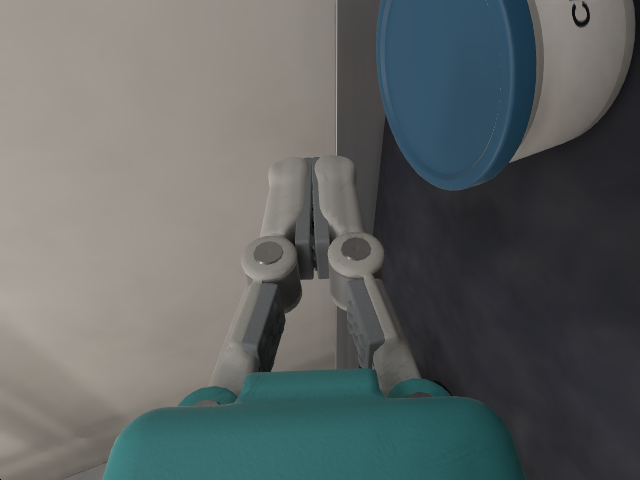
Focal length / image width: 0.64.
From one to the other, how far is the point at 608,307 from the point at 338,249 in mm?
158

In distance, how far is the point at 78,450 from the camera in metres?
0.784

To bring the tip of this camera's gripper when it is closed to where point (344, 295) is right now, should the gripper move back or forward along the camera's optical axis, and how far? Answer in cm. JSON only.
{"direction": "back", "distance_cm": 2.2}

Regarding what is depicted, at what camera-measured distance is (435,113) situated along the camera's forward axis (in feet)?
0.567

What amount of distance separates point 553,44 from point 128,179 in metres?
0.383

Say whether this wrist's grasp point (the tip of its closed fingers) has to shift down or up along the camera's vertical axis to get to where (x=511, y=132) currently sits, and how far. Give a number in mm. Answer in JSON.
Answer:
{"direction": "up", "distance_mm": 24}

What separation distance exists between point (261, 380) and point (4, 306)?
0.533 metres

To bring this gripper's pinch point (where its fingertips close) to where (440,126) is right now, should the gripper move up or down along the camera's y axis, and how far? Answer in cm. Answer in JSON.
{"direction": "up", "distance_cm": 3.5}

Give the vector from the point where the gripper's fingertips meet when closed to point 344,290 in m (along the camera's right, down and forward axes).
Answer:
(0.007, 0.023, -0.023)

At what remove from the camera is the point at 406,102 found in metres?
0.192

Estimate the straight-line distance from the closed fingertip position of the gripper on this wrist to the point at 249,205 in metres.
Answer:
0.386

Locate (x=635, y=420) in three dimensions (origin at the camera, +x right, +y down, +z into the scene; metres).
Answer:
(0.145, 0.083, 0.192)

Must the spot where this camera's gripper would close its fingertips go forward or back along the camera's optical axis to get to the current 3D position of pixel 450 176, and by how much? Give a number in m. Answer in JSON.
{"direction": "forward", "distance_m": 0.055}

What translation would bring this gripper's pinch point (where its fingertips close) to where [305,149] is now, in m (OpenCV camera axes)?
(-0.014, -0.089, 0.346)

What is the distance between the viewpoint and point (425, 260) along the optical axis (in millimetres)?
350

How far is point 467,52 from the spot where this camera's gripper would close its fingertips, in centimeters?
7.8

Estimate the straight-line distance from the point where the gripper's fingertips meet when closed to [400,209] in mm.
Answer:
258

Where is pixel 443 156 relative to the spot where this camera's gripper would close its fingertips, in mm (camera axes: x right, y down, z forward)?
(54, -24, 57)

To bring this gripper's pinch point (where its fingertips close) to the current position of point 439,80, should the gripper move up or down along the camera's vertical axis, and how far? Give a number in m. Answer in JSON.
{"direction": "up", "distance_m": 0.051}

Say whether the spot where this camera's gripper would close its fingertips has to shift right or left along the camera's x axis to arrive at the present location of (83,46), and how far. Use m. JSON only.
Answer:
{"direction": "left", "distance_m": 0.177}
